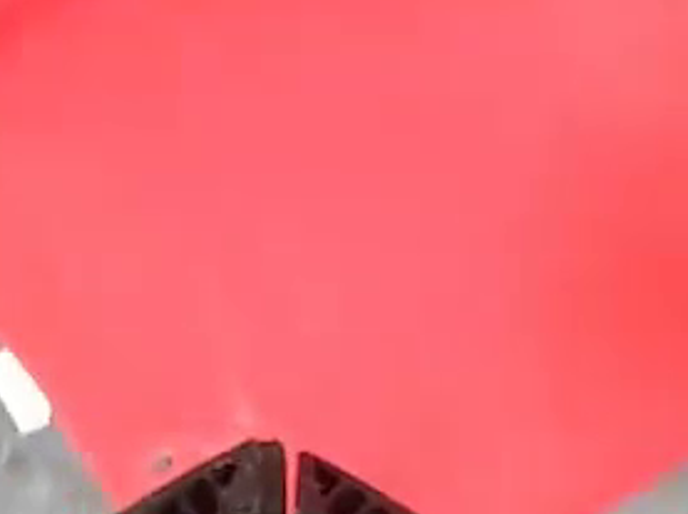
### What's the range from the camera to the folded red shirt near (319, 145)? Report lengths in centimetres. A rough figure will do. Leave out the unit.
23

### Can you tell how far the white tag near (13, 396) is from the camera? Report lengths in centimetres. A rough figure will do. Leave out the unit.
23

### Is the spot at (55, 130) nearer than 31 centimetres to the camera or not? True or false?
True.

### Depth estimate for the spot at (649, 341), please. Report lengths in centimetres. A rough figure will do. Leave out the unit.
24

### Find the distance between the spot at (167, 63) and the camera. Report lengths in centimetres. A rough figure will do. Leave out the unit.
22

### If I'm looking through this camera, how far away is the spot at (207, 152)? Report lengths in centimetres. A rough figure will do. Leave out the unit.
23

